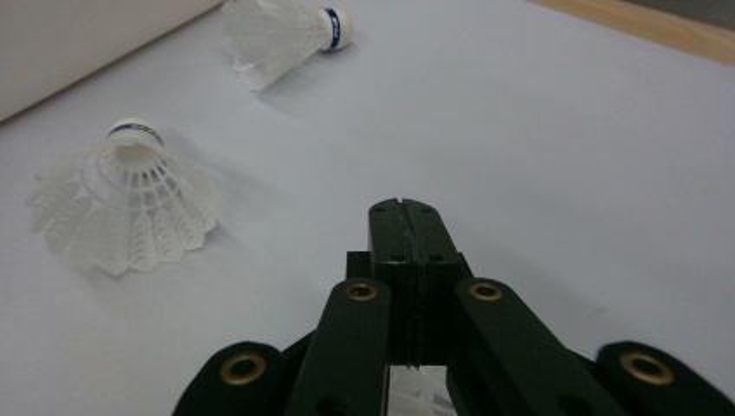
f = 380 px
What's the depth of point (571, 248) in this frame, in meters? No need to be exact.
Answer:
About 0.17 m
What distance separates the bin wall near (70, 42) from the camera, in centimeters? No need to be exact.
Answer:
About 22 cm
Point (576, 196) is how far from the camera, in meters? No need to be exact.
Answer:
About 0.19 m
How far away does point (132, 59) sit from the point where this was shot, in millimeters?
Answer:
About 258 mm
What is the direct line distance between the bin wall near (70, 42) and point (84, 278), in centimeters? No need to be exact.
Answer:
About 15 cm
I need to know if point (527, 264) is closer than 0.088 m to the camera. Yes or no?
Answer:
No
